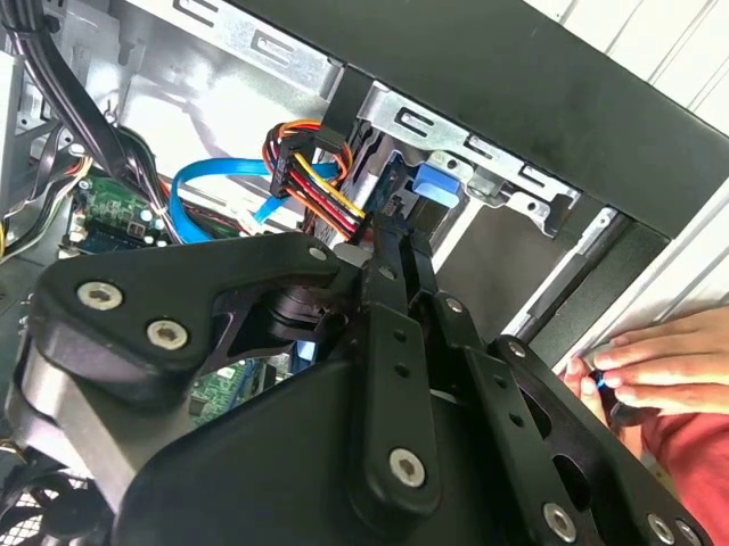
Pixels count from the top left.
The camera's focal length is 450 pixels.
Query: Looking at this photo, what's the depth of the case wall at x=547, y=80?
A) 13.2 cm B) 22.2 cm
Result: A
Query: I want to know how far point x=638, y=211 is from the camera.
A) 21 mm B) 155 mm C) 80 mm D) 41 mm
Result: B
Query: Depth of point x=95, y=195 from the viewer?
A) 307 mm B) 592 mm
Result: A
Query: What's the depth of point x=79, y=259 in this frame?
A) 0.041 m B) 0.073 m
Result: B
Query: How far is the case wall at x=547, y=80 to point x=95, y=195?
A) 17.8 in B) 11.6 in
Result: B
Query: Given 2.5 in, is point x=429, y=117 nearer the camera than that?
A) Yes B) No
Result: B
